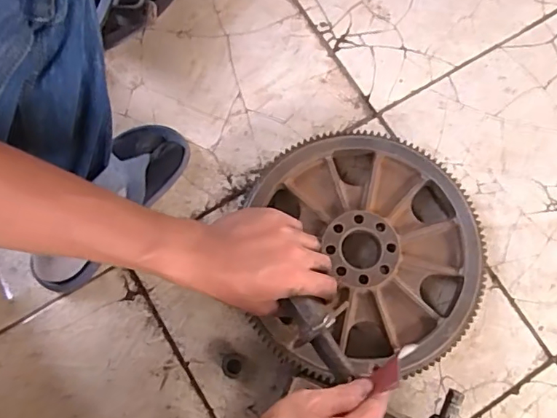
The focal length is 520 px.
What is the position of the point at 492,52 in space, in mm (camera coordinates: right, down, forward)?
(327, -240, 788)

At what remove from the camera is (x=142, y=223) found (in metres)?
0.385

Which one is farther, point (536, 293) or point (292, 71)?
point (292, 71)

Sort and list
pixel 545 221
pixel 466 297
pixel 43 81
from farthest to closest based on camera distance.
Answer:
pixel 545 221, pixel 466 297, pixel 43 81

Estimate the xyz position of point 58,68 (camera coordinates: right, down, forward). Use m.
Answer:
(-0.167, -0.106, 0.400)

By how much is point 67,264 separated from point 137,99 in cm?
25.7

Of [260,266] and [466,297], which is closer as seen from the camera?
[260,266]

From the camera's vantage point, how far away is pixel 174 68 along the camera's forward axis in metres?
0.772

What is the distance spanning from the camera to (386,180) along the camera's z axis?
688 millimetres

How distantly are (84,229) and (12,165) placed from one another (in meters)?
0.060

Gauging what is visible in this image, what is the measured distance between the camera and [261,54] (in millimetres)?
780

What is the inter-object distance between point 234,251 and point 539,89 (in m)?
0.603

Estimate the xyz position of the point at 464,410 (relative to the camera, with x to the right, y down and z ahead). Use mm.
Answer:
(235, 254, 651)

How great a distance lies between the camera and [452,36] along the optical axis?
0.799 metres

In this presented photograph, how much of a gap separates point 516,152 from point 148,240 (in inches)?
22.96

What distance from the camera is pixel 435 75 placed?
78.0 cm

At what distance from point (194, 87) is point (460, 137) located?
394 millimetres

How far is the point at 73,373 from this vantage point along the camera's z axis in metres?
0.655

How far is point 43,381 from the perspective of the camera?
65.4cm

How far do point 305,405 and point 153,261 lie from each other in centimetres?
15.0

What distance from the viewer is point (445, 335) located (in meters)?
0.626

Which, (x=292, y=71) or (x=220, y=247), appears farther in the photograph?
(x=292, y=71)

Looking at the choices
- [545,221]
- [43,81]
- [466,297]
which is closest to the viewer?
[43,81]
